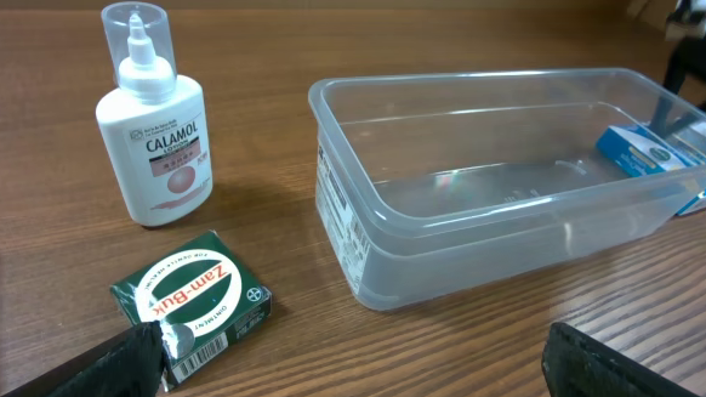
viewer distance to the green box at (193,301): 8.3 inches
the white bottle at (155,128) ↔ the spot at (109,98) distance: 1.0 inches
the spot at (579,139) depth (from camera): 15.4 inches
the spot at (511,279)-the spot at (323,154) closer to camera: the spot at (323,154)
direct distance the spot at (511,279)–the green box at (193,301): 8.6 inches
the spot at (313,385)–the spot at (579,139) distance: 13.6 inches
